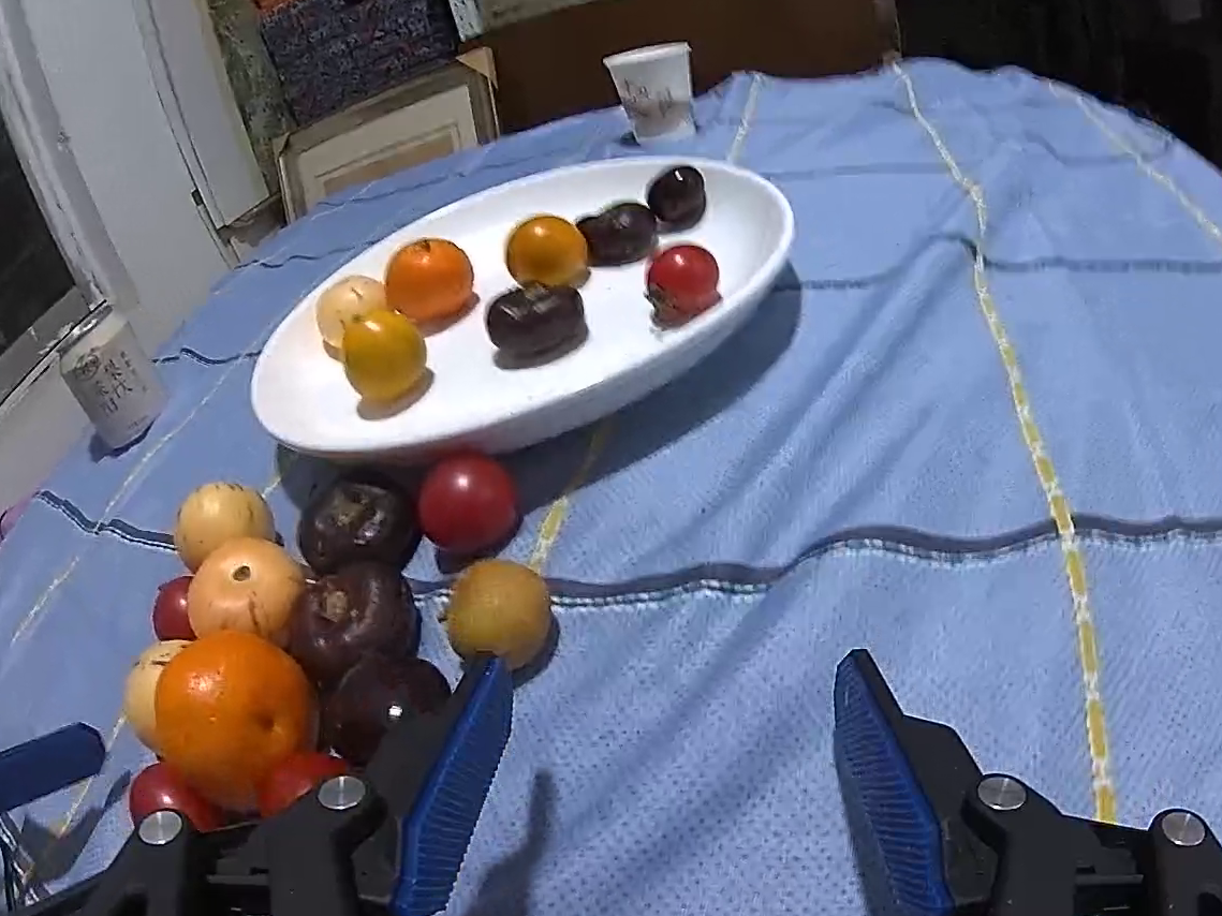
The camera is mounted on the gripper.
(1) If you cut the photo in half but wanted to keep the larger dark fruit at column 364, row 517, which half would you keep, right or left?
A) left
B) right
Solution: A
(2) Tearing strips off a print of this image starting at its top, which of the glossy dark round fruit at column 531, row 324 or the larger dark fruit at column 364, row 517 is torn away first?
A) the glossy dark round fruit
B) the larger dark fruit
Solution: A
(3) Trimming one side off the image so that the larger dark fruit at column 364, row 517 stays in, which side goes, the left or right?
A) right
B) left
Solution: A
